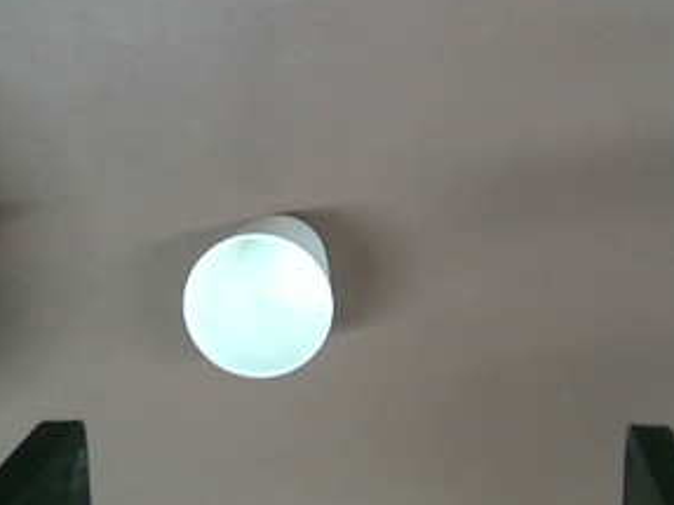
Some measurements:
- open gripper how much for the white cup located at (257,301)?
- About 76 mm
